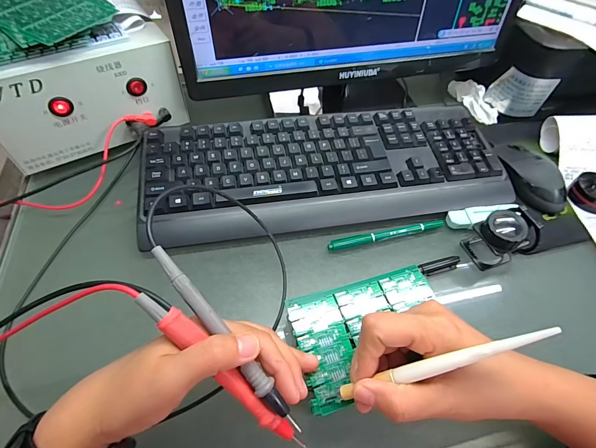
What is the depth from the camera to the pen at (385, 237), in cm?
37.2
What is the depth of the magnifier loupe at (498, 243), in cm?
35.0
